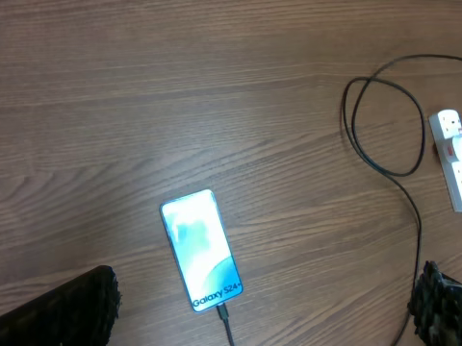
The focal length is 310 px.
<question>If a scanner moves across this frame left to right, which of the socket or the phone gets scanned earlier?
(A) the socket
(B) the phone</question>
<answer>B</answer>
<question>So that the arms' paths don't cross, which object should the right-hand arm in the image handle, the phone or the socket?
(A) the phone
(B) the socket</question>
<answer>B</answer>
